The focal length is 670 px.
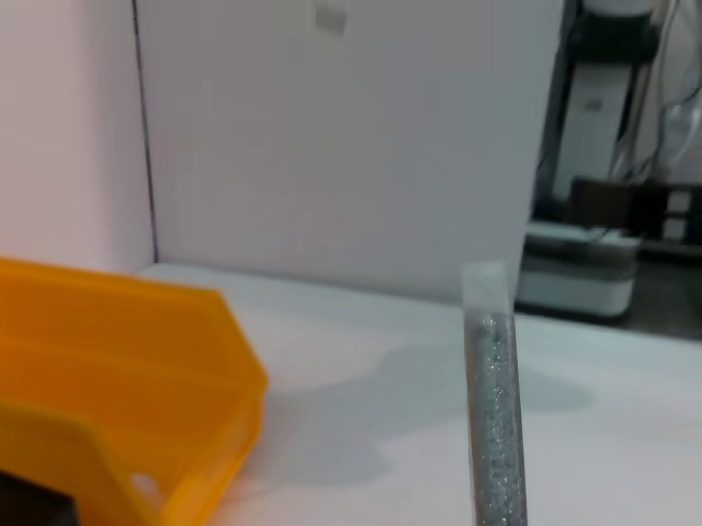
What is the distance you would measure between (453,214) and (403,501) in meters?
0.310

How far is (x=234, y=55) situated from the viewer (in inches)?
25.76

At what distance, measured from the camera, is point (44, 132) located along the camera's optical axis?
577 millimetres

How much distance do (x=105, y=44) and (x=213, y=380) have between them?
36.8cm

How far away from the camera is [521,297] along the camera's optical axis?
231.1cm

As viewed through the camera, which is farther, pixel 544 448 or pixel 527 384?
pixel 527 384

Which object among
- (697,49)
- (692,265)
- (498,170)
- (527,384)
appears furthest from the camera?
(692,265)

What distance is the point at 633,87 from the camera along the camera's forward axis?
212.5 cm

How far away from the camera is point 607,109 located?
7.179 feet

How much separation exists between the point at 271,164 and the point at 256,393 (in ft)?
1.045

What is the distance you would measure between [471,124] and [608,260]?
5.728ft

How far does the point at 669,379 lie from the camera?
57.0 centimetres

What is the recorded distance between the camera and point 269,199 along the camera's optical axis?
2.307 feet

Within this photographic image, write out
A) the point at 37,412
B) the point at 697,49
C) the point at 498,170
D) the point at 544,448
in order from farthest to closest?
1. the point at 697,49
2. the point at 498,170
3. the point at 544,448
4. the point at 37,412

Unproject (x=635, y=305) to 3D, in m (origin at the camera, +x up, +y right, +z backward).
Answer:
(-0.133, 0.990, -2.287)

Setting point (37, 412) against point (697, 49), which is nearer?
point (37, 412)

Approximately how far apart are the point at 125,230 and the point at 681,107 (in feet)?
5.749

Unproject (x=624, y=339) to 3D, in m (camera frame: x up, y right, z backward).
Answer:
(-0.068, 0.262, -0.629)

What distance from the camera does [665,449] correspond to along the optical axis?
48.8 cm

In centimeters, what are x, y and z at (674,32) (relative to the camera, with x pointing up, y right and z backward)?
(69.5, 98.0, -200.1)

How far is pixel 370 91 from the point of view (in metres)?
0.634

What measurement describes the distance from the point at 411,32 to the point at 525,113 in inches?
4.97

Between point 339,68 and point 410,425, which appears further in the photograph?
point 339,68
